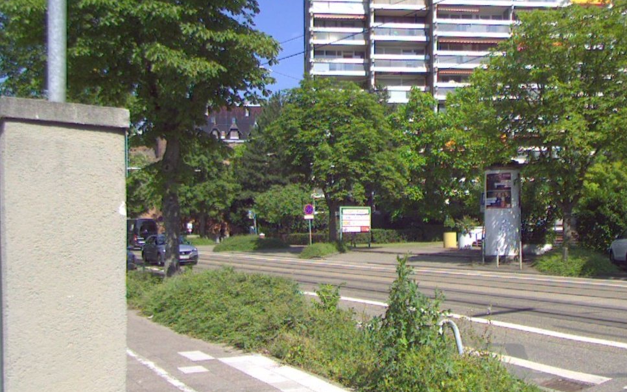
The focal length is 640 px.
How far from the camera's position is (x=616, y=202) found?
28.0 m

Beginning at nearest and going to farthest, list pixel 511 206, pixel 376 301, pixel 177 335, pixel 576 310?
pixel 376 301 < pixel 177 335 < pixel 576 310 < pixel 511 206

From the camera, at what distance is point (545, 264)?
21.9 m

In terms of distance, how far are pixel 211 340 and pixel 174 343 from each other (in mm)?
531

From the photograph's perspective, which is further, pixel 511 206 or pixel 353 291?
pixel 511 206

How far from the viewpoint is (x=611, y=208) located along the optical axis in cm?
2770

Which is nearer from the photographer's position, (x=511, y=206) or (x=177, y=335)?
(x=177, y=335)

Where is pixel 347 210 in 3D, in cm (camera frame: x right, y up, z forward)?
(278, -115, 5076)

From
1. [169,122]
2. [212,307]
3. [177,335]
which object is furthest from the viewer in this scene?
[169,122]

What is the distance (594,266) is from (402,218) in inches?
1299

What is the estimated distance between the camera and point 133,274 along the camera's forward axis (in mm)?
14565

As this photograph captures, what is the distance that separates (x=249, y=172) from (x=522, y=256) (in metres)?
41.3

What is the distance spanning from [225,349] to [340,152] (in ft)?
97.4

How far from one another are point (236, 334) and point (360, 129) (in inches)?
1177

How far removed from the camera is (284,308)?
8.78 m

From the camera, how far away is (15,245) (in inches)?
103

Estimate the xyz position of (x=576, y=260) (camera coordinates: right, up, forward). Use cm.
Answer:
(891, -207, 2108)

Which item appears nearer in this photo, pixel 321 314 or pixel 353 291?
pixel 321 314

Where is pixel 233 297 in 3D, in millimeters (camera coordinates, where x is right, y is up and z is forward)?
(-1229, -1510, 9881)

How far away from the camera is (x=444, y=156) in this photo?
47.0m

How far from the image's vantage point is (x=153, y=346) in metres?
8.21

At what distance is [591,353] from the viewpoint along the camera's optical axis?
7.78 meters

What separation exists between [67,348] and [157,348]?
1.07 m
